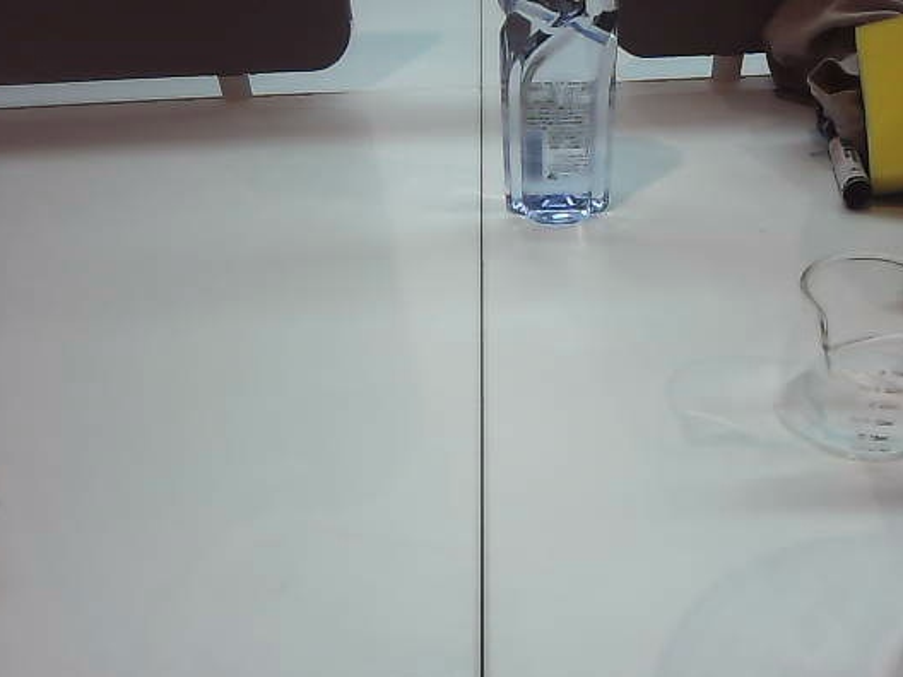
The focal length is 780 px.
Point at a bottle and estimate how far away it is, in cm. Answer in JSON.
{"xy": [558, 50], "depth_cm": 39.3}
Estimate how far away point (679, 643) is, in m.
0.229
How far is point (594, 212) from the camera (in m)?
0.454
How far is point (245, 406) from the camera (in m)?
0.324
